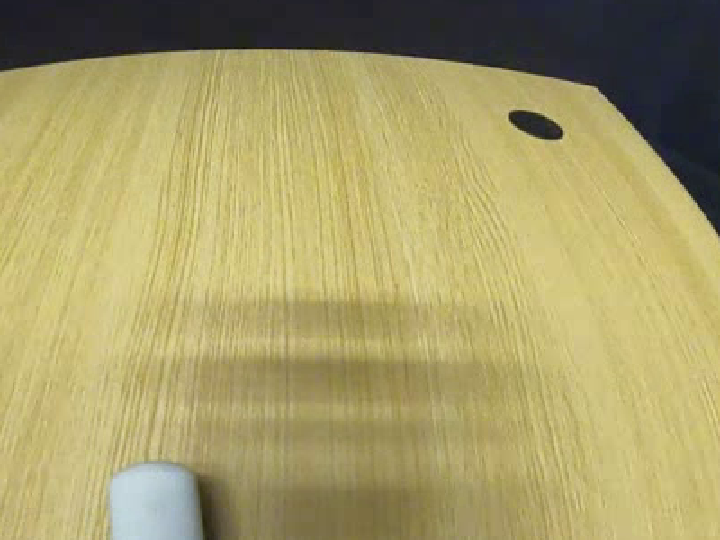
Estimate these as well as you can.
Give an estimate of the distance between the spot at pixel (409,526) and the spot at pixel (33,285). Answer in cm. 25 cm
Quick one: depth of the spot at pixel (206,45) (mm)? 554 mm
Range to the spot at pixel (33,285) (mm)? 295 mm
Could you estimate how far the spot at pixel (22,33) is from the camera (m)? 0.50 m
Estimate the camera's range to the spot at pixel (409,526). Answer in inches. 9 in
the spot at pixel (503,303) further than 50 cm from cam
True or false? False
